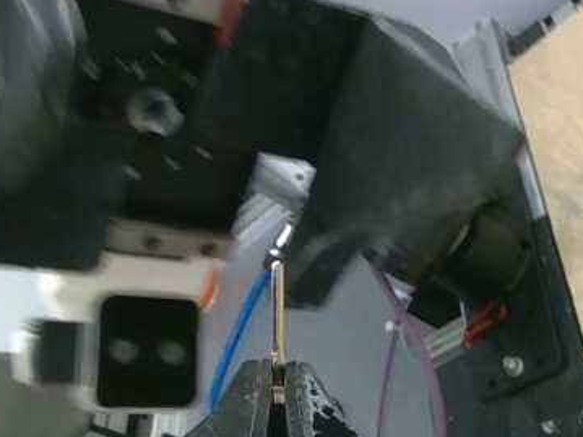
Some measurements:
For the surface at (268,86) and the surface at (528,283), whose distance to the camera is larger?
the surface at (528,283)
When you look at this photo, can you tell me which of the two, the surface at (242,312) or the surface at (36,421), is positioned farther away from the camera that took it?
the surface at (36,421)
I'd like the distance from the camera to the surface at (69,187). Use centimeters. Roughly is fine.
approximately 20 centimeters
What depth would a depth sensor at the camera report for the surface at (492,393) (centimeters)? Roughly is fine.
approximately 49 centimeters
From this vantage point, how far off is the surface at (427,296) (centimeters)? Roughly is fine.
approximately 58 centimeters
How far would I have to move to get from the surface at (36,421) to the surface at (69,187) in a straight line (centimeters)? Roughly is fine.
approximately 255 centimeters
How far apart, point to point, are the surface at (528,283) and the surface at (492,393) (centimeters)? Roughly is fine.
approximately 8 centimeters
